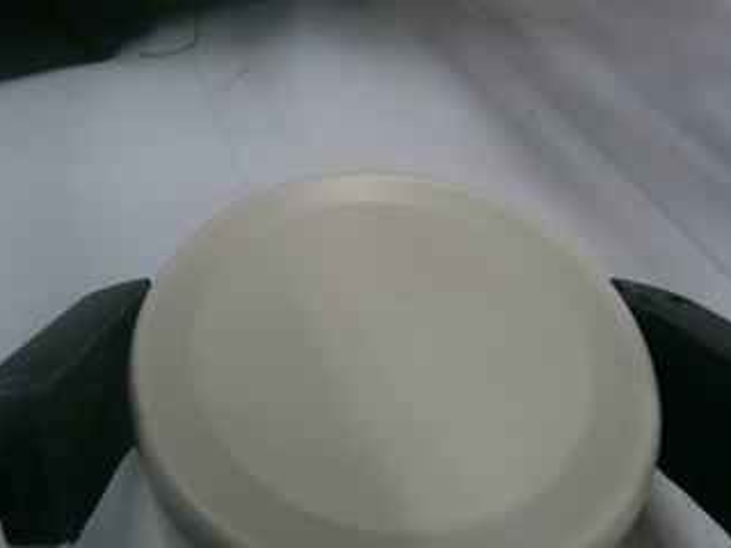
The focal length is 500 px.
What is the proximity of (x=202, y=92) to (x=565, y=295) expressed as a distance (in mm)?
123

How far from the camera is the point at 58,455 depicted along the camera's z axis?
0.06 metres

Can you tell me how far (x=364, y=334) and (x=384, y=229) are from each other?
0.071 feet

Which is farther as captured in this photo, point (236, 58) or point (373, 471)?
point (236, 58)

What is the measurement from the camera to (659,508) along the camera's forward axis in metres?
0.08

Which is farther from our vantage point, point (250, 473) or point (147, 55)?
point (147, 55)

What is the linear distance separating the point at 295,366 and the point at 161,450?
0.070 feet

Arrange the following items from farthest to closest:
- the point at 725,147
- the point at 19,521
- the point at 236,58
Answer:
the point at 236,58 → the point at 725,147 → the point at 19,521

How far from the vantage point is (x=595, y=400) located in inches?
2.85

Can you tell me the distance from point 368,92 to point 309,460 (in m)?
0.12

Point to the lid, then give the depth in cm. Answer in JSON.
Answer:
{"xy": [396, 368], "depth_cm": 7.3}

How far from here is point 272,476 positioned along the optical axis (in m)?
0.06

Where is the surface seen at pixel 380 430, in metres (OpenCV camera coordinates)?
(0.002, 0.021, 0.067)

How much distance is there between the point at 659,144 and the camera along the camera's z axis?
0.454 feet

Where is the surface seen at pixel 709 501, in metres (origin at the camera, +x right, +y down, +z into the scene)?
(0.049, 0.033, 0.074)

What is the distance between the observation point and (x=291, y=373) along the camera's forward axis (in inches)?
2.81

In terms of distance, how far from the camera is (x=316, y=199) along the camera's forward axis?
3.59 inches

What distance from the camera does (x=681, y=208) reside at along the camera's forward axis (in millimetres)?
126
